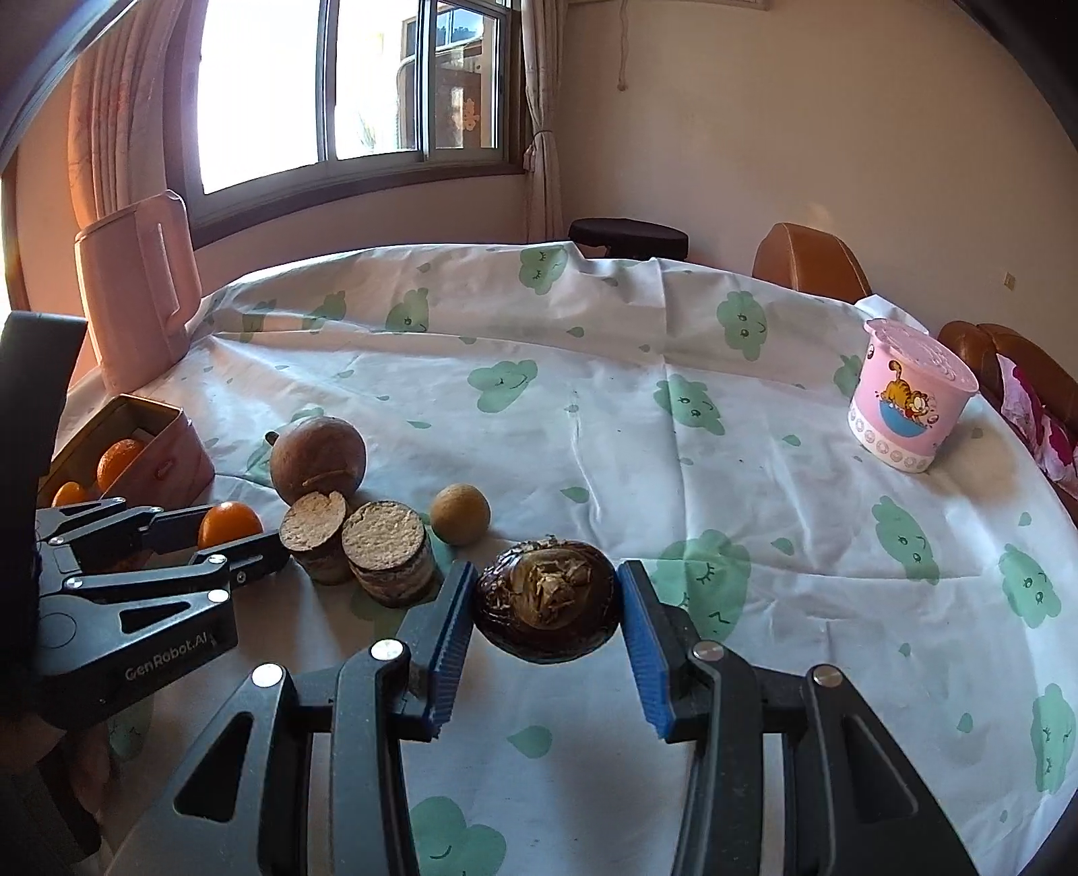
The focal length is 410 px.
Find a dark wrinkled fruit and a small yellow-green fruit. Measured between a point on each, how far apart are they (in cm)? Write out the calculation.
Dark wrinkled fruit: pixel (548, 600), depth ≈ 10.0 cm
Small yellow-green fruit: pixel (458, 509), depth ≈ 16.5 cm
Difference in the image plane ≈ 3.9 cm
Depth difference = 16.5 - 10.0 = 6.5 cm
Total distance = sqrt(difference in the image plane^2 + depth difference^2) = sqrt(3.9^2 + 6.5^2) = 7.6 cm
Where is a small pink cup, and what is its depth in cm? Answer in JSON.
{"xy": [889, 424], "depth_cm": 21.1}
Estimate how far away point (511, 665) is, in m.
0.13
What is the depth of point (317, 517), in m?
0.15
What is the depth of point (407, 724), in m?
0.06
